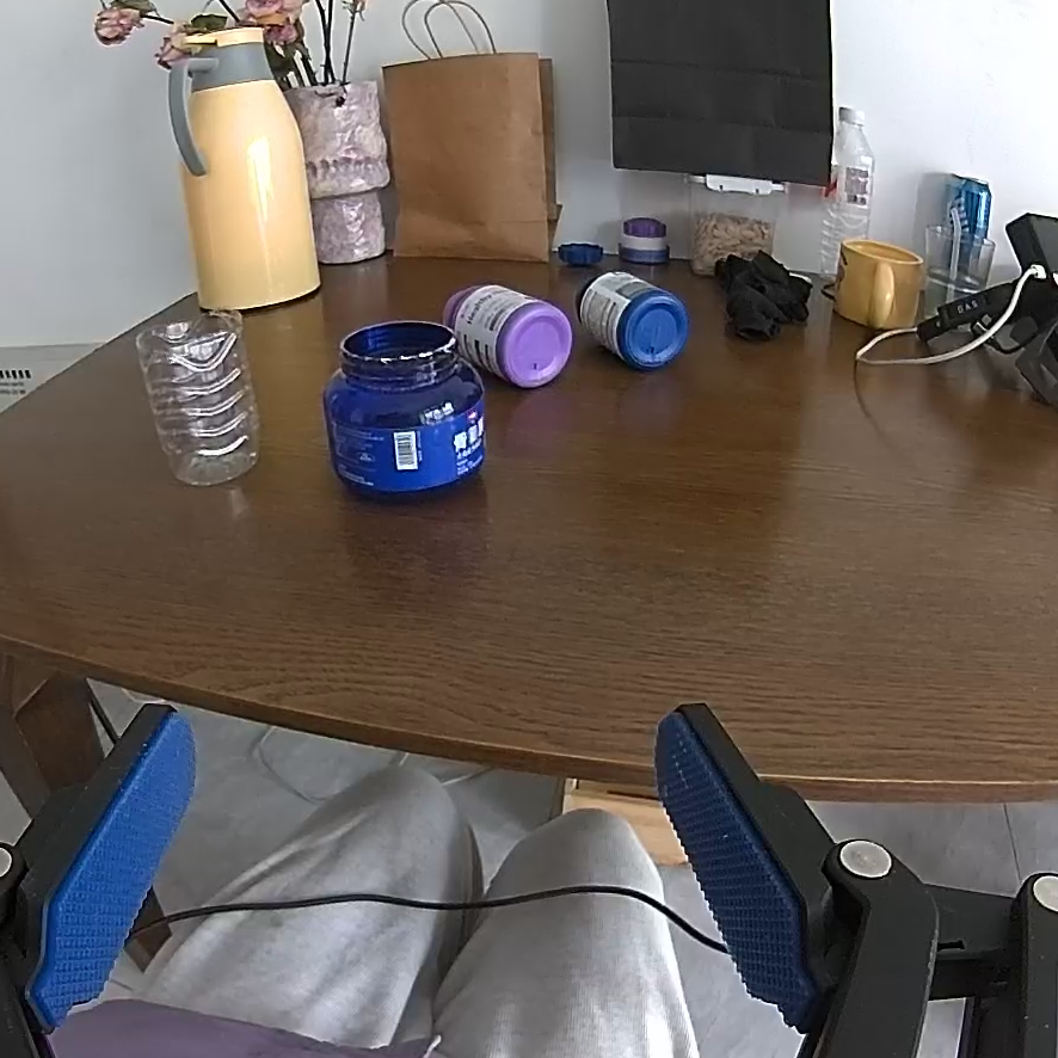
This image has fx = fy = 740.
Laying a cloth over one half of the frame, right or left, which half leaves the yellow mug at (878, 284) covered? right
Which would a lidar pulse from the camera bounce back from later: the yellow jug at (247, 203) or the blue jar at (400, 398)? the yellow jug
If the gripper were directly over the blue jar at (400, 398) but should be over the yellow mug at (878, 284), which way should it shift to correct the error, right or left? right
Reading the photo row by row from the bottom, which of the yellow jug at (247, 203) or the blue jar at (400, 398) would you reach first? the blue jar
If the camera image is displayed rotated a half-turn, which side, right or left, would the yellow jug at (247, 203) be on relative to the purple-lidded bottle at (520, 338)? right
